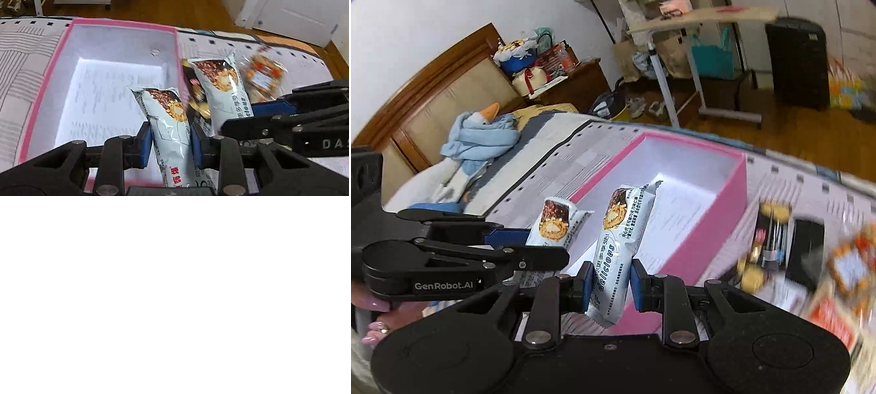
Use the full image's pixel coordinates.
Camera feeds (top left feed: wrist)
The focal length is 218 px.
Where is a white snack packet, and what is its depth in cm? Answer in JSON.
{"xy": [169, 121], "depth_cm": 14.5}
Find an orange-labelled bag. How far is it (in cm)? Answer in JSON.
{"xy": [262, 78], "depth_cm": 43.6}
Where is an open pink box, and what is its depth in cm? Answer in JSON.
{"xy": [50, 75], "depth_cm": 29.4}
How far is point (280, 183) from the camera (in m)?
0.06
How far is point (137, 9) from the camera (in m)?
1.35
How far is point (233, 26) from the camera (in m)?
1.46
